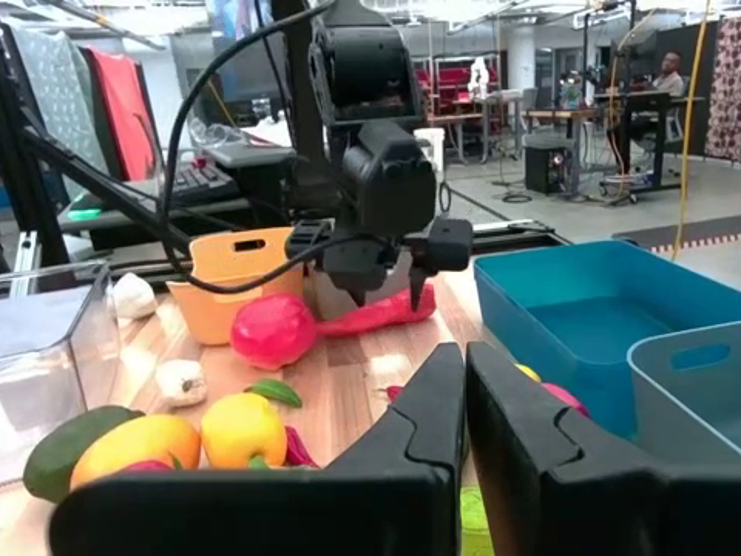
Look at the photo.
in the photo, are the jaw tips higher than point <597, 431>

Yes.

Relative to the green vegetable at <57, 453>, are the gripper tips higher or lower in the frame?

In the frame, the gripper tips appear higher than the green vegetable at <57, 453>.

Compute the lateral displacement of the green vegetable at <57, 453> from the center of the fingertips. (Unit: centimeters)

23.5 cm left, roughly.

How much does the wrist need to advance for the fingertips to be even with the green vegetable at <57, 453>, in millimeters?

157 mm ahead.

